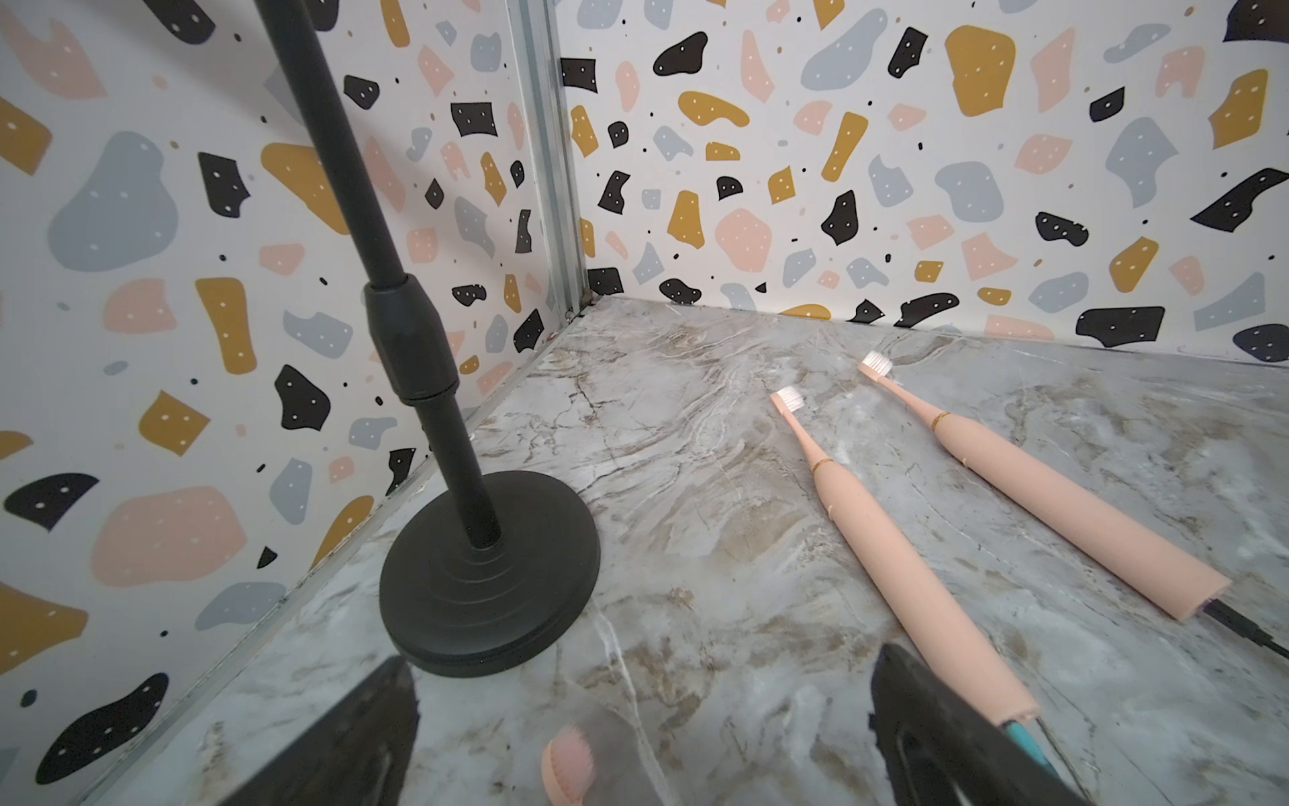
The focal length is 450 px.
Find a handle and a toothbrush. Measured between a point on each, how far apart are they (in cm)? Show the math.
Handle: pixel (1170, 577), depth: about 20.0 cm
Toothbrush: pixel (950, 642), depth: about 18.3 cm
Difference across the image: about 11.1 cm
Depth difference = 20.0 - 18.3 = 1.7 cm
Distance = sqrt(difference across the image^2 + depth difference^2) = sqrt(11.1^2 + 1.7^2) = 11.2 cm
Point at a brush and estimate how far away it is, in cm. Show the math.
Pixel: (566, 757)
Opposite edges: (541, 765), (594, 765)
Apparent span = 594 - 541 = 53 px
Real span: about 2.1 cm
Depth = focal length * real span / apparent span = 450 * 2.1 / 53 = 17.8 cm
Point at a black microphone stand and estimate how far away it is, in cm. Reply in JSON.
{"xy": [490, 572], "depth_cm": 22.6}
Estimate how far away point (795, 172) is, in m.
0.420
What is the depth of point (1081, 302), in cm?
39.7
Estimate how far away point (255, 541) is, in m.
0.277
